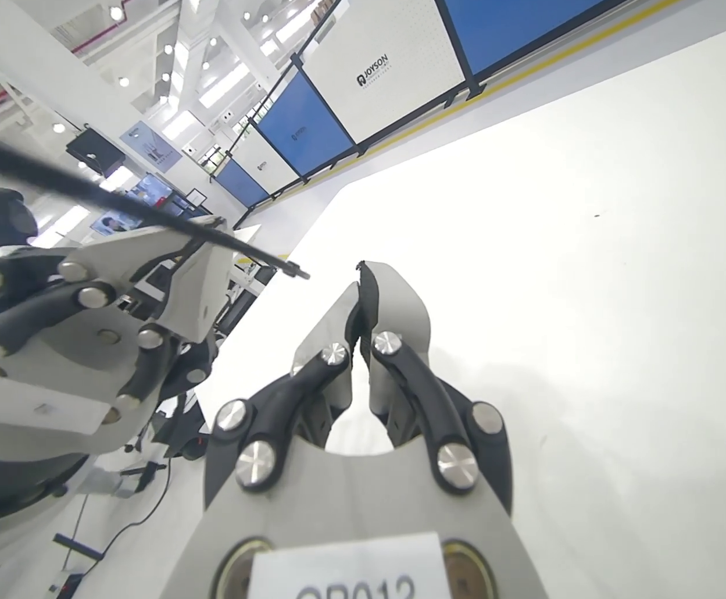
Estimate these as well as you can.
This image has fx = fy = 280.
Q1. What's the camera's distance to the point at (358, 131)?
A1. 270.5 cm.

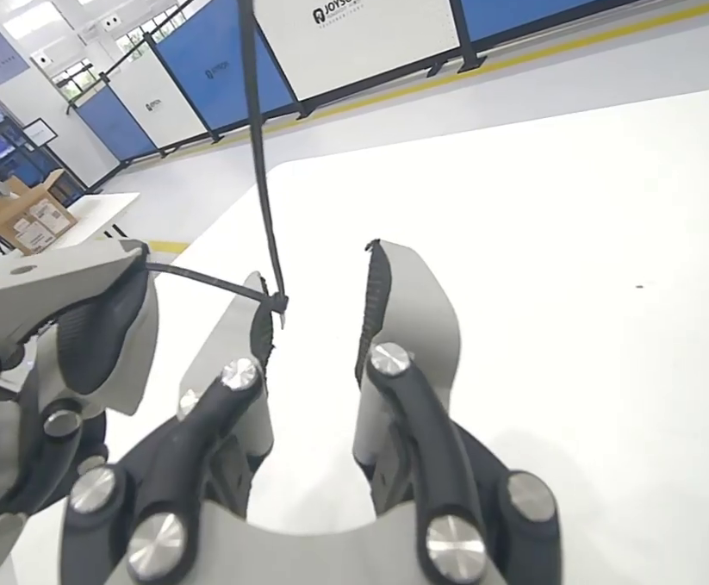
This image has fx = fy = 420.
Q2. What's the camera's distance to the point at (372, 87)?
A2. 263.7 cm.

